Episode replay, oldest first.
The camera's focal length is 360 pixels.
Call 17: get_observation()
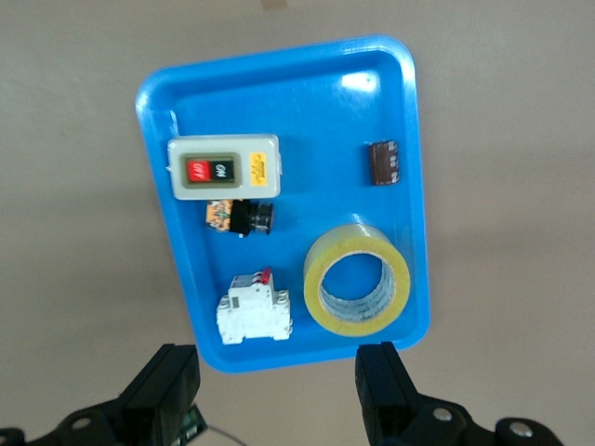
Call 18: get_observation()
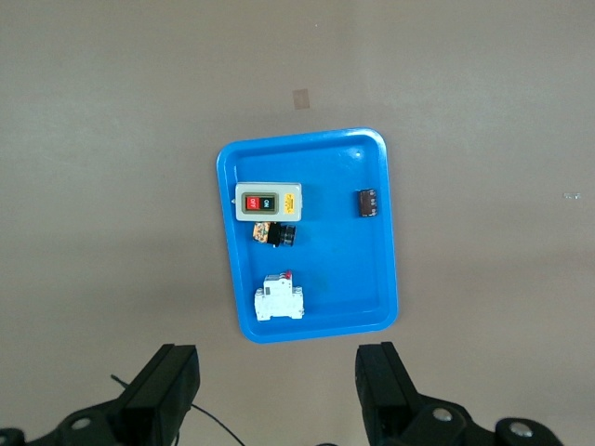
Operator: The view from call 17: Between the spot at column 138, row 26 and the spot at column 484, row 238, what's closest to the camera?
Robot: the spot at column 138, row 26
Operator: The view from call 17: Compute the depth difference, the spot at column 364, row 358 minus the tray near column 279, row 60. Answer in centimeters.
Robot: about -20.0 centimetres
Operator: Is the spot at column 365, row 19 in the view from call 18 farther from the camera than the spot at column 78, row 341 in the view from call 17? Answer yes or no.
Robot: yes
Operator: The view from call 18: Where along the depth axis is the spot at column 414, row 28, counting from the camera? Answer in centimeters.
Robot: about 55.2 centimetres
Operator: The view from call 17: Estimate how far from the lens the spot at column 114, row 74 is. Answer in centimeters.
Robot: about 35.5 centimetres
